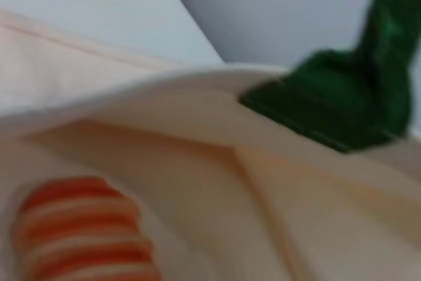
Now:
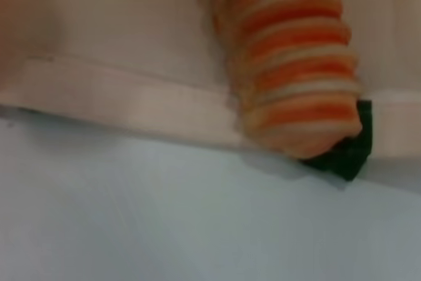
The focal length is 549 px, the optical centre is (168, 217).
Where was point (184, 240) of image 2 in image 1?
out of view
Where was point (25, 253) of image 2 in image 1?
out of view
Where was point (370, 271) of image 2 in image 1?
out of view
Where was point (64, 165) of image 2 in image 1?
out of view
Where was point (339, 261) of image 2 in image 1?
out of view
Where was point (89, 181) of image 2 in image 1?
out of view
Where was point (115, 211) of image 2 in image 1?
out of view
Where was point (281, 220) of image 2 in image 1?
out of view
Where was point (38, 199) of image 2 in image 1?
out of view
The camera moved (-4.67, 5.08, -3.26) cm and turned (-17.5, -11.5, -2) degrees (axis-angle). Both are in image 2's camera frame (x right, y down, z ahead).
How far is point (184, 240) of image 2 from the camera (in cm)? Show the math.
Match in image 1: out of view, so can't triangulate
Depth by eye ≈ 27.0 cm
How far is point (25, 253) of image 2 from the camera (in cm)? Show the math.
Match in image 1: out of view, so can't triangulate
Depth by eye ≈ 25.2 cm
